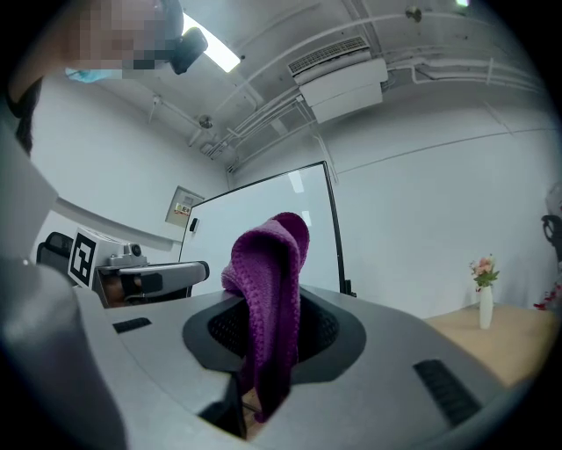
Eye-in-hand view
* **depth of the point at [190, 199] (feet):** 5.9
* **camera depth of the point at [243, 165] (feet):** 8.0
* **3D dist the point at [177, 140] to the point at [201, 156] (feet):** 1.6
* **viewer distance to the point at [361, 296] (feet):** 2.9
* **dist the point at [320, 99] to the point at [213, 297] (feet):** 6.0
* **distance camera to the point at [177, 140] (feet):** 5.5
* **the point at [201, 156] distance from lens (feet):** 6.7
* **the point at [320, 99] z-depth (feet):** 3.7
